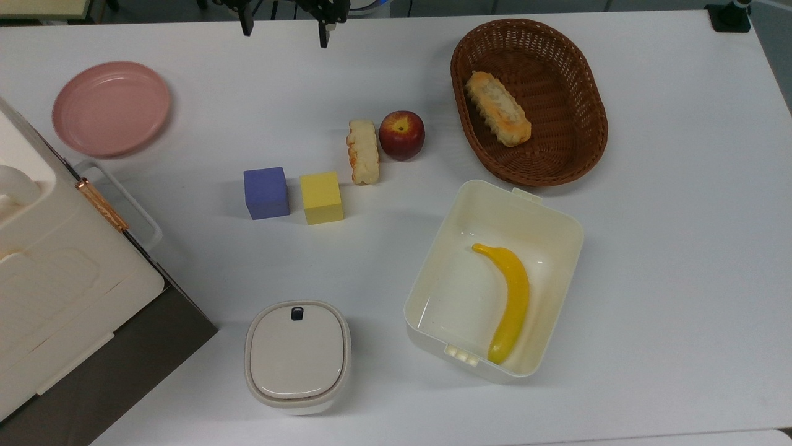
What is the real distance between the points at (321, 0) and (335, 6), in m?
0.03
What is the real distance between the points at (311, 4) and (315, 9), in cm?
0.7
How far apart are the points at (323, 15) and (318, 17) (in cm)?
0.7
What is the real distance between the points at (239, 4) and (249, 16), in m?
0.03
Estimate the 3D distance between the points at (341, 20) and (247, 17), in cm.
11.9
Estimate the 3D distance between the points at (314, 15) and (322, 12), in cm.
1.0
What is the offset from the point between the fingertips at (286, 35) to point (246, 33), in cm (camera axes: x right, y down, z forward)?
-4.6, 0.0, -0.7
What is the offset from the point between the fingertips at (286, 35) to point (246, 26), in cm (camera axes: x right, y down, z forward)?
-4.4, -0.5, -1.6
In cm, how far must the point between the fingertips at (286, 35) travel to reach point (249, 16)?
4.7
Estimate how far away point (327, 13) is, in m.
0.61
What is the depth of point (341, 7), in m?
0.60
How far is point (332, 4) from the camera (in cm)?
59.4
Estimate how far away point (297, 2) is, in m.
0.59
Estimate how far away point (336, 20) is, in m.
0.61
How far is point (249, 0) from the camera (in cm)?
60.2
